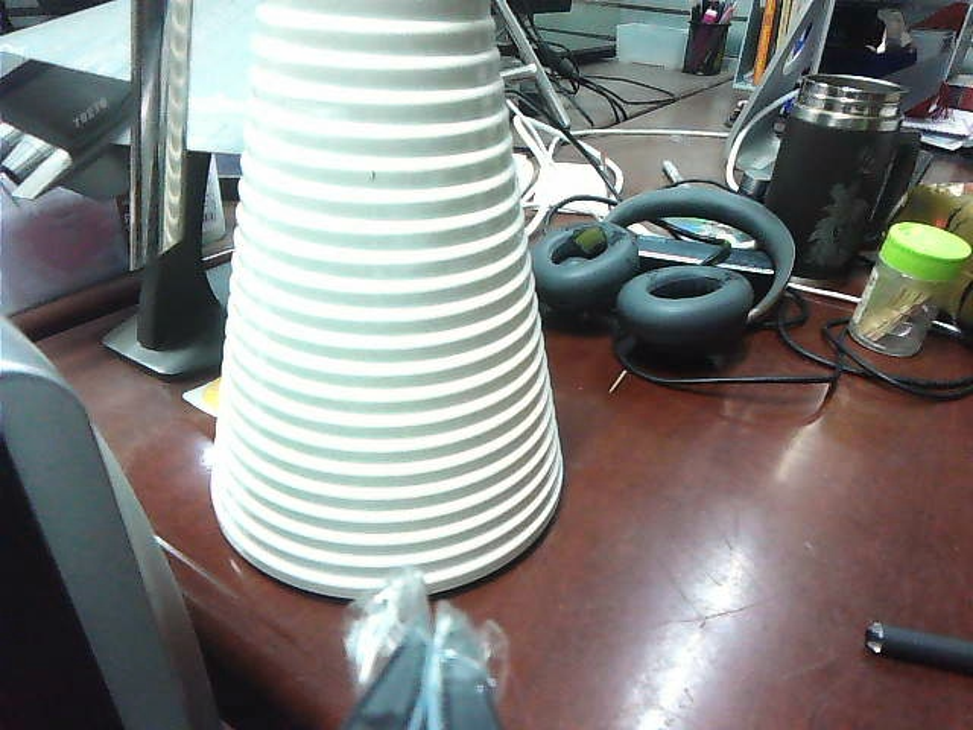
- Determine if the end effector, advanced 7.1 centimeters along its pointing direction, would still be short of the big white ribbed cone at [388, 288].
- Yes
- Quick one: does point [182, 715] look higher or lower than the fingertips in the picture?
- Lower
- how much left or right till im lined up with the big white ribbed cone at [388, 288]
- Left 32 millimeters
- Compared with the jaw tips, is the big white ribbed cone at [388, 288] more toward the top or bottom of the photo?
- Top
